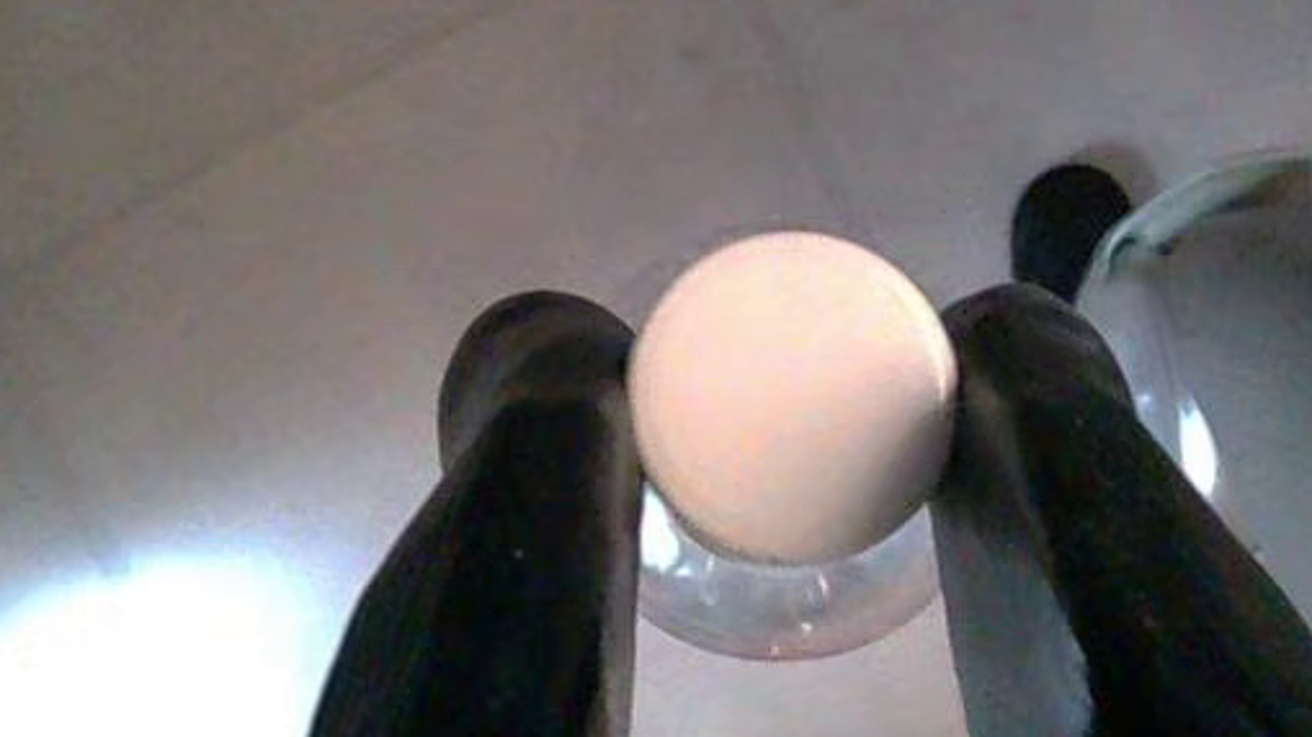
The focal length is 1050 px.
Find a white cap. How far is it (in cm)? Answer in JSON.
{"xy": [792, 367], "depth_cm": 8.6}
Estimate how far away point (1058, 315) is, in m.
0.091
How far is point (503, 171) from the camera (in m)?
0.676
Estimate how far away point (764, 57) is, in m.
0.637
